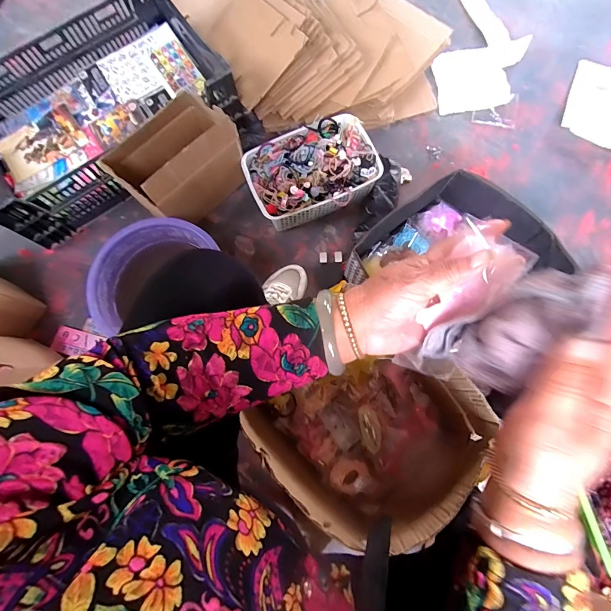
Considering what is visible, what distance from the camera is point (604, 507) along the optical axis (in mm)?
638

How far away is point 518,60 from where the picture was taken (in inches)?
38.00

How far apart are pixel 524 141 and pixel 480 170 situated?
0.514ft

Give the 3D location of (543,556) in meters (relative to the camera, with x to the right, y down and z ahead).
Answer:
(0.147, 0.155, 0.214)

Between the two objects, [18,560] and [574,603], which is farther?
[574,603]

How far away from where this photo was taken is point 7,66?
82.1 cm

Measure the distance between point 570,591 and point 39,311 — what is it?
1011mm

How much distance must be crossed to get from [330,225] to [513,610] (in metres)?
0.756

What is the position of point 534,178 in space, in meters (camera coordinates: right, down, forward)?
(0.593, -0.330, 0.898)

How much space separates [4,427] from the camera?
0.187m

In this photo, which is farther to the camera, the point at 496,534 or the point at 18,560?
the point at 496,534

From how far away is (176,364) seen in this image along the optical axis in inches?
10.90

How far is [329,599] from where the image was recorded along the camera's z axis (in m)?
0.253

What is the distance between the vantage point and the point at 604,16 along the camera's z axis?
3.423 feet

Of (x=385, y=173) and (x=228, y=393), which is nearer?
(x=228, y=393)

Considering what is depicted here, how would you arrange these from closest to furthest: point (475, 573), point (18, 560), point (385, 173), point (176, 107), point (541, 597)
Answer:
point (18, 560) → point (541, 597) → point (475, 573) → point (176, 107) → point (385, 173)

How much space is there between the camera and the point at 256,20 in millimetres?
846

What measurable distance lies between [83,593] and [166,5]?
45.02 inches

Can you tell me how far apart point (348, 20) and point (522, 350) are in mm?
1044

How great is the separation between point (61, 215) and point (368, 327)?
855 millimetres

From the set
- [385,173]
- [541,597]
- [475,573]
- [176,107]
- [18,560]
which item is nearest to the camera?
[18,560]

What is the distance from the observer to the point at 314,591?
248 millimetres

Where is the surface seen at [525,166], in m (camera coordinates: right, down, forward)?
(0.577, -0.365, 0.908)
